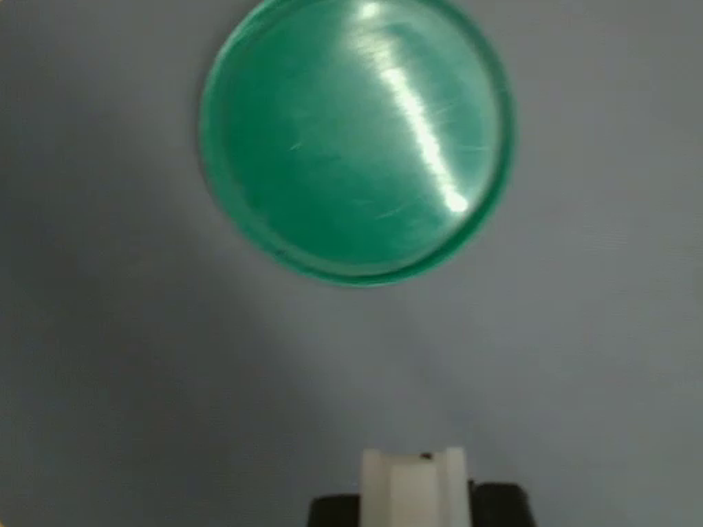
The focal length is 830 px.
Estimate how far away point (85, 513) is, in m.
0.25
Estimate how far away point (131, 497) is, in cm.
24.9
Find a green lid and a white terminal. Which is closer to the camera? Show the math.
Green lid: at (354, 128), depth ≈ 24.1 cm
White terminal: at (416, 498), depth ≈ 10.6 cm
Compare the depths: 10.6 < 24.1
Closer to the camera: white terminal
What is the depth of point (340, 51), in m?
0.24
